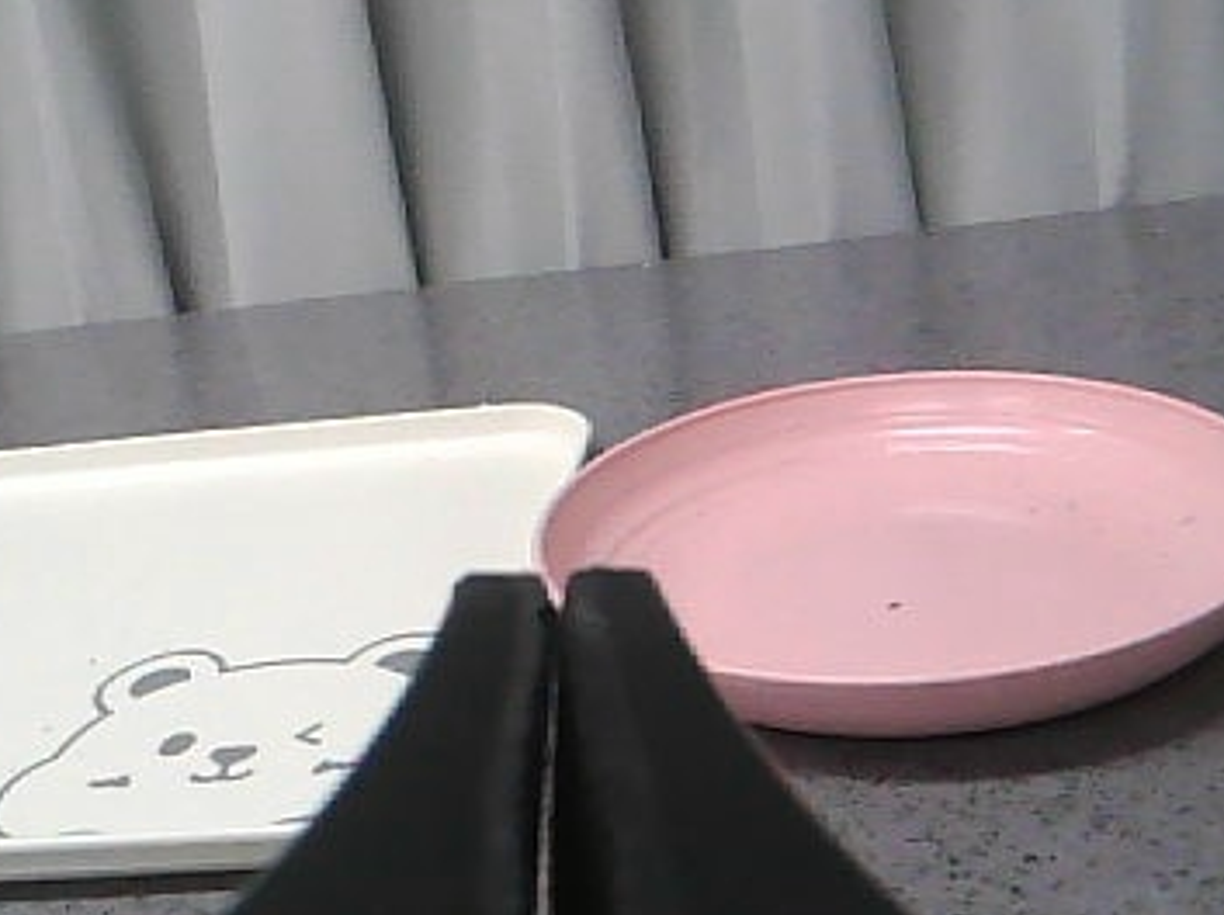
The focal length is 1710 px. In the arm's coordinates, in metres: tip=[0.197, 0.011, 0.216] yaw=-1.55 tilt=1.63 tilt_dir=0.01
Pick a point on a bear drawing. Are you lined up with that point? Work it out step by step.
Bear drawing: pixel (199, 739)
Where the gripper would land if lowered vertically: below the image
Offset right in the image ~ -0.109 m
Offset up in the image ~ 0.272 m
Image right, in the arm's axes = (cos(yaw), sin(yaw)) = (cos(-1.55), sin(-1.55)) = (0.021, -1.000)
Image up, in the arm's axes = (-sin(yaw), cos(yaw)) = (1.000, 0.021)
Move = offset right * image right + offset up * image up = -0.109 * (0.021, -1.000) + 0.272 * (1.000, 0.021) = (0.270, 0.115) m
Target = tip + move = (0.197, 0.011) + (0.270, 0.115) = (0.467, 0.126) m
Distance to move = sqrt(0.270**2 + 0.115**2) = 0.293 m
Lined up (within 0.02 m)? 0.293 >= 0.02, so no
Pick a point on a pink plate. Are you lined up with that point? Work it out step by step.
Pink plate: pixel (885, 556)
Where the gripper would land if lowered vertically: below the image
Offset right in the image ~ 0.073 m
Offset up in the image ~ 0.317 m
Image right, in the arm's axes = (cos(yaw), sin(yaw)) = (cos(-1.55), sin(-1.55)) = (0.021, -1.000)
Image up, in the arm's axes = (-sin(yaw), cos(yaw)) = (1.000, 0.021)
Move = offset right * image right + offset up * image up = 0.073 * (0.021, -1.000) + 0.317 * (1.000, 0.021) = (0.319, -0.066) m
Target = tip + move = (0.197, 0.011) + (0.319, -0.066) = (0.516, -0.055) m
Distance to move = sqrt(0.319**2 + (-0.066)**2) = 0.326 m
Lined up (within 0.02 m)? 0.326 >= 0.02, so no
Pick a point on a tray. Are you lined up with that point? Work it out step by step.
Tray: pixel (78, 660)
Where the gripper would land if lowered vertically: below the image
Offset right in the image ~ -0.156 m
Offset up in the image ~ 0.329 m
Image right, in the arm's axes = (cos(yaw), sin(yaw)) = (cos(-1.55), sin(-1.55)) = (0.021, -1.000)
Image up, in the arm's axes = (-sin(yaw), cos(yaw)) = (1.000, 0.021)
Move = offset right * image right + offset up * image up = -0.156 * (0.021, -1.000) + 0.329 * (1.000, 0.021) = (0.326, 0.163) m
Target = tip + move = (0.197, 0.011) + (0.326, 0.163) = (0.523, 0.174) m
Distance to move = sqrt(0.326**2 + 0.163**2) = 0.364 m
Lined up (within 0.02 m)? 0.364 >= 0.02, so no
